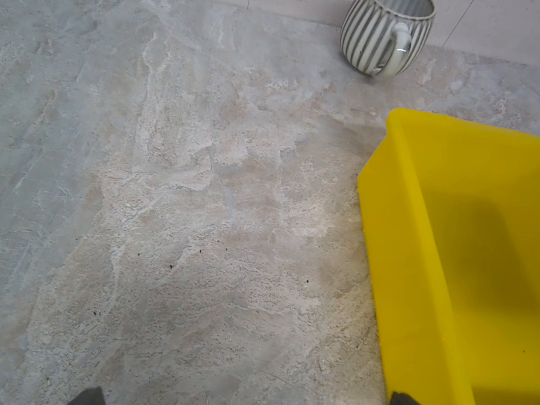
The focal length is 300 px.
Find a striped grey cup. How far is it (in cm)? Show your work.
Pixel: (391, 13)
Edge pixels: (349, 9), (422, 45)
Span in pixels = sqrt((422 - 349)^2 + (45 - 9)^2) = 81 px
Real span ≈ 9.1 cm
Distance from the camera = focal length * real span / span in pixels = 300 * 9.1 / 81 = 33.7 cm
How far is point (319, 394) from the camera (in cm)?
20.0
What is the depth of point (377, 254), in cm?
23.6
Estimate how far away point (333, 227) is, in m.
0.263
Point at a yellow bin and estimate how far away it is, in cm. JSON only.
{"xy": [523, 343], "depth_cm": 24.6}
